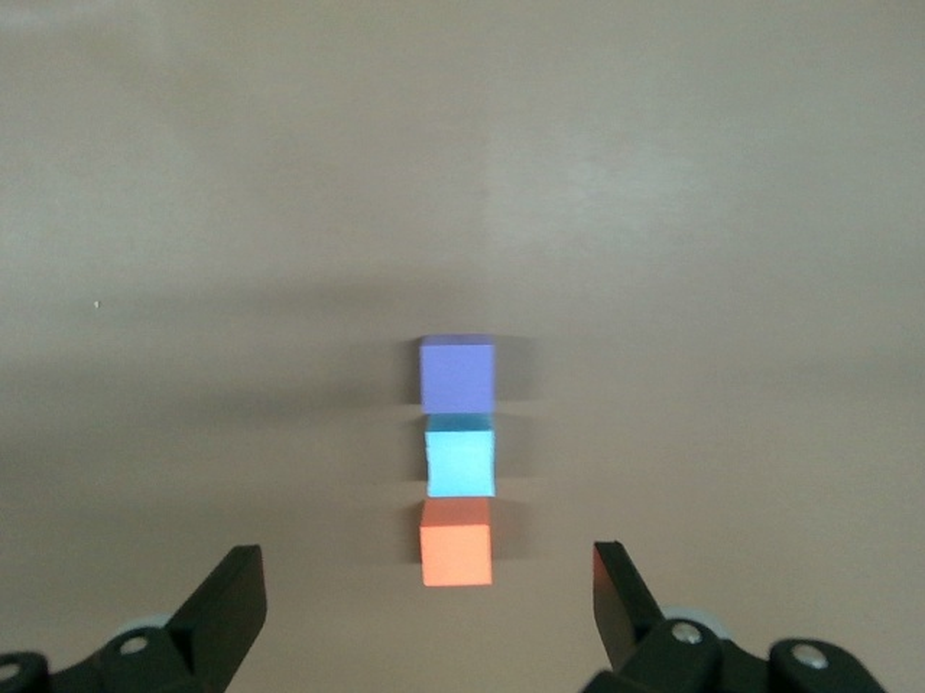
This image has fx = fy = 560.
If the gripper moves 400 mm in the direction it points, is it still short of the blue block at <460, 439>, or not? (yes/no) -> No
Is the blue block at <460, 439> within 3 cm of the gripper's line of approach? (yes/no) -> No
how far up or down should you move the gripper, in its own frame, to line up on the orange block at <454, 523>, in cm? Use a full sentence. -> For the arm to point straight at the orange block at <454, 523>, its up/down shift in gripper coordinates is 13.9 cm down.
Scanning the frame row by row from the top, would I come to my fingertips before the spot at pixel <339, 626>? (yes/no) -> Yes.
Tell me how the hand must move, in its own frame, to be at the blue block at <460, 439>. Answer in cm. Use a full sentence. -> Using the gripper's own axes, the move from the fingertips to the blue block at <460, 439> is 0.9 cm right, 5.8 cm down and 32.4 cm forward.
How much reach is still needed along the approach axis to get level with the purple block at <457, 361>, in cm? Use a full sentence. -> In the pointing direction, the distance still to close between the jaws and the purple block at <457, 361> is 30.8 cm.
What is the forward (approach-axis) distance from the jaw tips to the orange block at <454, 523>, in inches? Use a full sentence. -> The orange block at <454, 523> lies ahead of the gripper tips, along the gripper axis, by 13.1 in.
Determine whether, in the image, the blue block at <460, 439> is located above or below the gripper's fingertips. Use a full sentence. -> In the image, the blue block at <460, 439> is above the gripper's fingertips.
